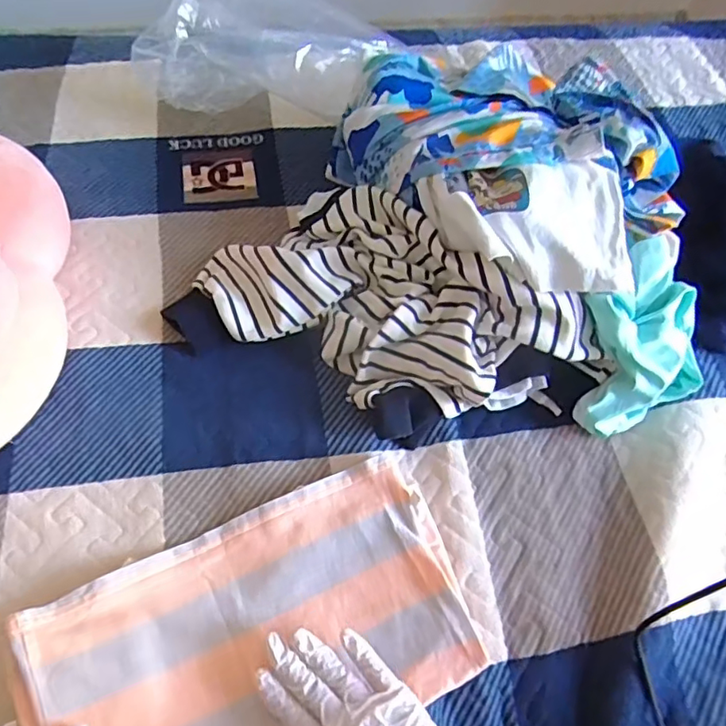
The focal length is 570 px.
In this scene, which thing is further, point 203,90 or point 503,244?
point 203,90

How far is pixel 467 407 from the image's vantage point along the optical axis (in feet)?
1.840

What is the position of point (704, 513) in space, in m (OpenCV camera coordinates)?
(0.316, 0.139, 0.522)

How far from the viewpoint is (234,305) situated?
1.951ft

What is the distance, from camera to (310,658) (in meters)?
0.423

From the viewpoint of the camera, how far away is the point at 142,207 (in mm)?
684

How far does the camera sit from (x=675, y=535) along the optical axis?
0.499 m

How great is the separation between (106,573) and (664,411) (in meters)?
0.543

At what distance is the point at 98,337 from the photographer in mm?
591

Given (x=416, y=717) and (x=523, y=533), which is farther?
(x=523, y=533)

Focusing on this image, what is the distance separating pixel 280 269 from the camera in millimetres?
575

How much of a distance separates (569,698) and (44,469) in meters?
0.496

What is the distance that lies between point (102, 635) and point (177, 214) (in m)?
0.463

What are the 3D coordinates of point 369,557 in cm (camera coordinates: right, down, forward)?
(0.6, 16.8, 49.0)

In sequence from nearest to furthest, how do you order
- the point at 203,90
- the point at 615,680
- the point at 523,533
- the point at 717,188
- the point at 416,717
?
the point at 416,717
the point at 615,680
the point at 523,533
the point at 717,188
the point at 203,90

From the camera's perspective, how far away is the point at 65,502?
0.506 m

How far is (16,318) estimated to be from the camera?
1.682ft

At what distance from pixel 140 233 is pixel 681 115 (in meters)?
0.773

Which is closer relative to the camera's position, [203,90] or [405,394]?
[405,394]

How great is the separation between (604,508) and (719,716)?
0.579ft

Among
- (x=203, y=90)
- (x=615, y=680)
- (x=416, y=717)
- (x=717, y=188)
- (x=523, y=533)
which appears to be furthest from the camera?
(x=203, y=90)

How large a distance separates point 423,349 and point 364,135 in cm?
24.7

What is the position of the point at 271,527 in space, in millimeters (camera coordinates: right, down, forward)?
(-80, 144, 494)
